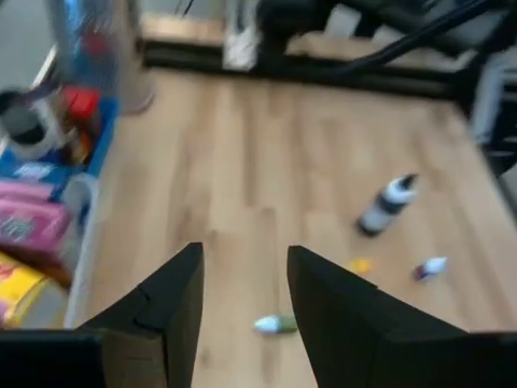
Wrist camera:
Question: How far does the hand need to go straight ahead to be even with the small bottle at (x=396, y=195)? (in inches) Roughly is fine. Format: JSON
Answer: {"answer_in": 11}

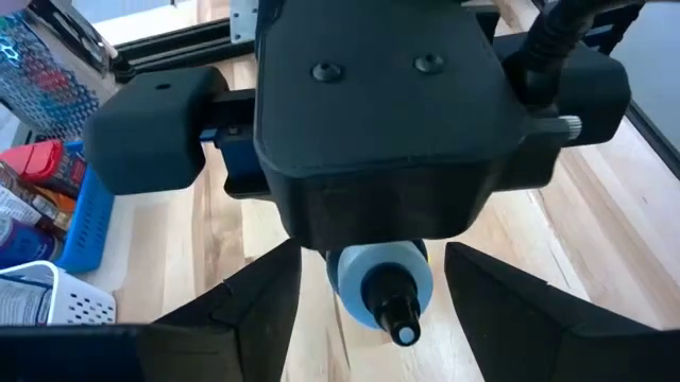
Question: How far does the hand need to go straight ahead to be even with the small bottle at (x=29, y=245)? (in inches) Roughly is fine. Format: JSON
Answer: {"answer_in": 8}

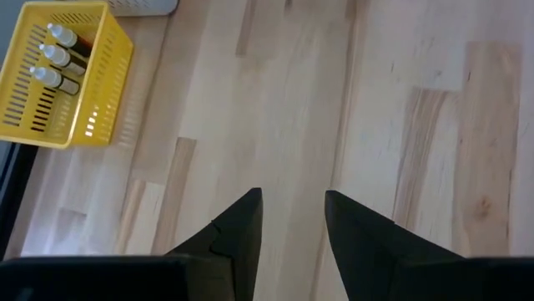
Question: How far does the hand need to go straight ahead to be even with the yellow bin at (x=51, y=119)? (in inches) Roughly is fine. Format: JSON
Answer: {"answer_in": 9}

